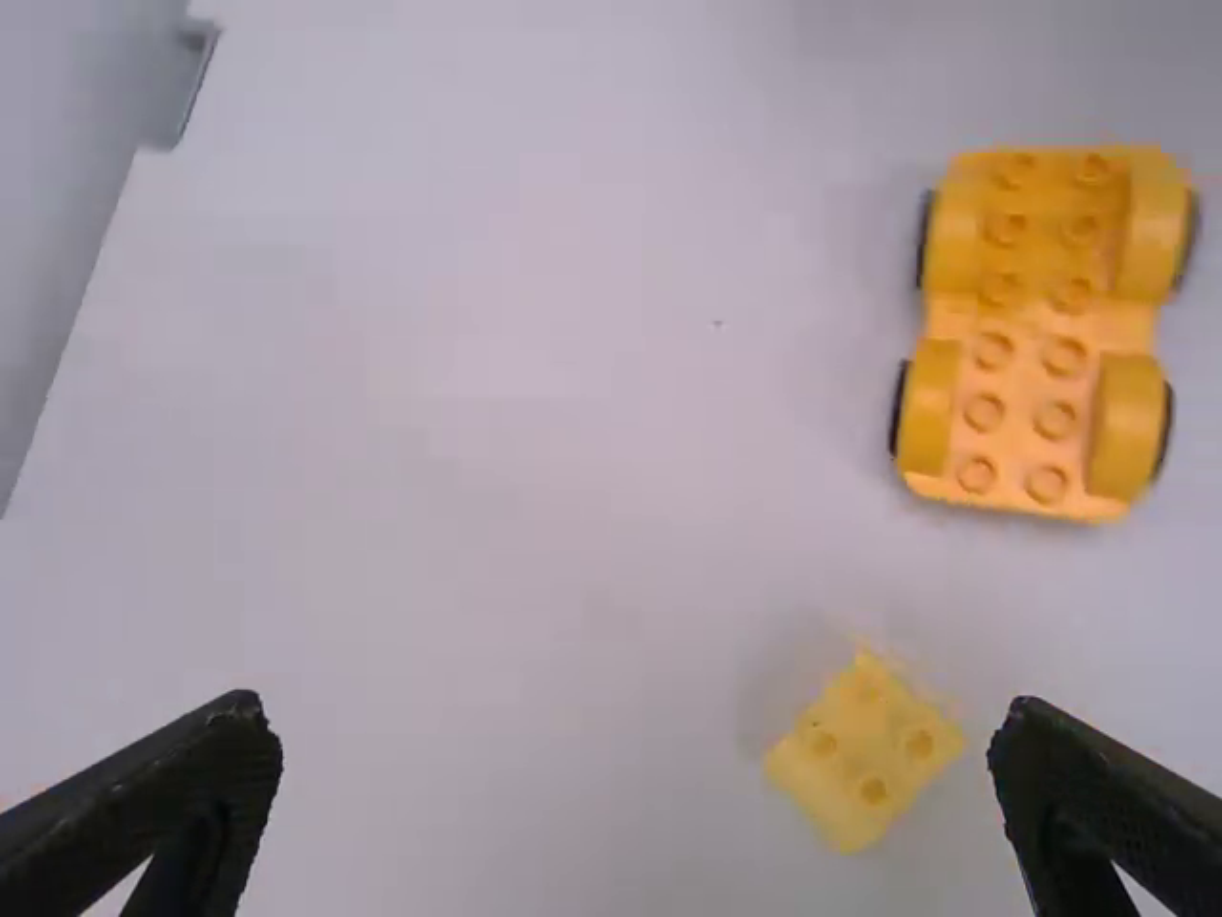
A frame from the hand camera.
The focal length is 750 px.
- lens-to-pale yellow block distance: 7.3 in
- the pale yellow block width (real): 1.7 in
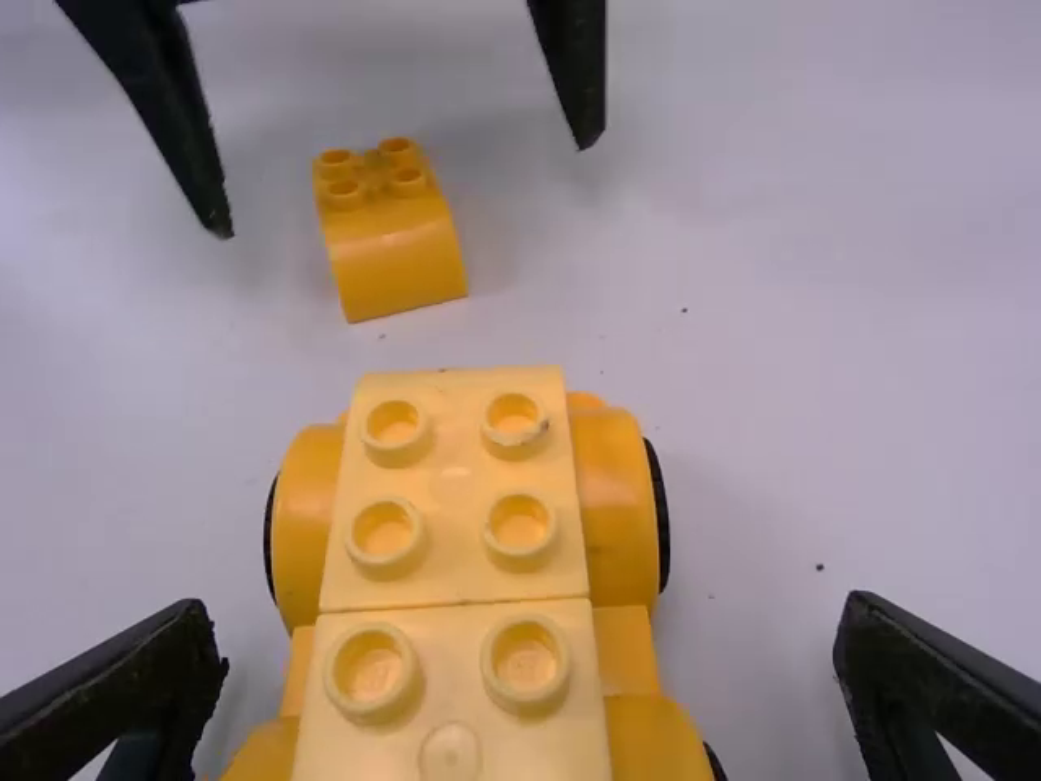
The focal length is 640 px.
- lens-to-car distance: 3.2 in
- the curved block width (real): 1.2 in
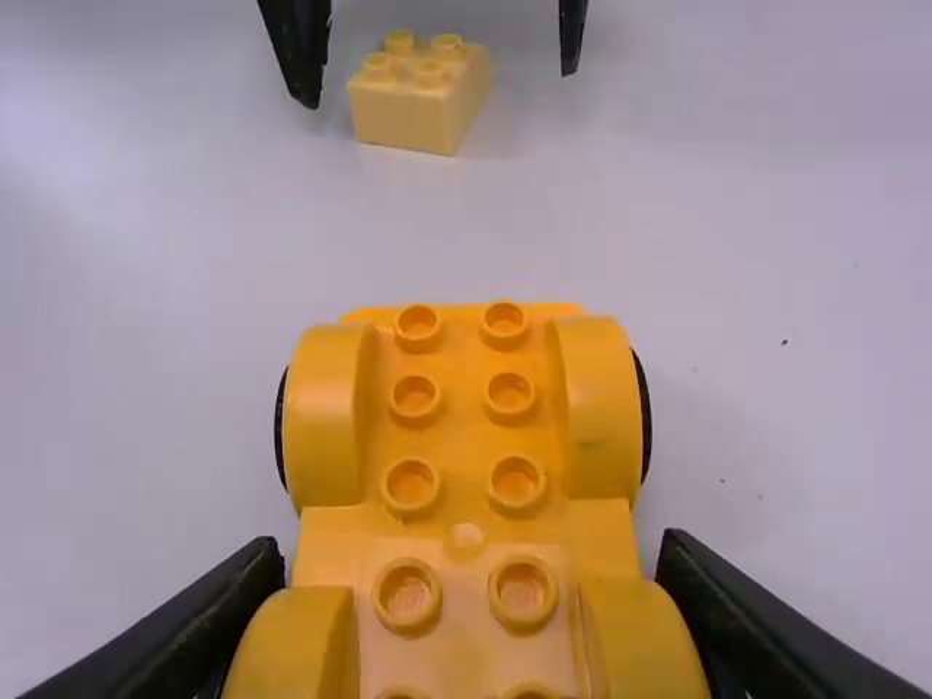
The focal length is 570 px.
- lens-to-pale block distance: 6.8 in
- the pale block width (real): 1.8 in
